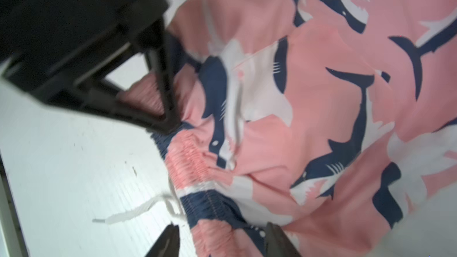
Say the white drawstring seen at (121, 217) slides left. Does it end up farther from the gripper? Yes or no?
=> yes
Which way across the photo must the cloth seen at (334, 62) be dragged so that it reaches the white drawstring seen at (121, 217)? Answer right or left.
=> left
Take the white drawstring seen at (121, 217) as the reference point: in the frame, is the cloth seen at (334, 62) up or down from it?
=> up
